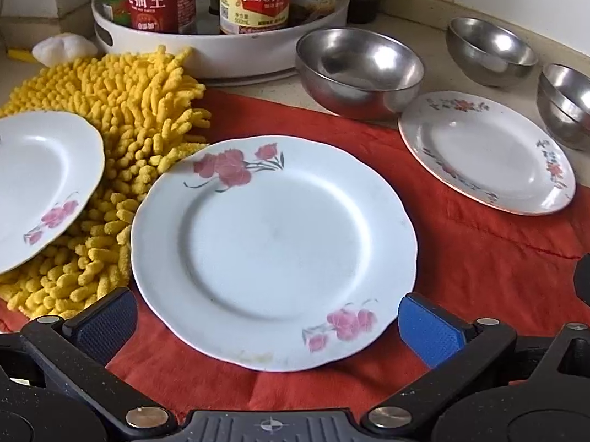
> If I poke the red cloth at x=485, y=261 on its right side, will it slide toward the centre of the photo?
Yes.
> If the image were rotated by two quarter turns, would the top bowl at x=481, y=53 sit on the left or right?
Left.
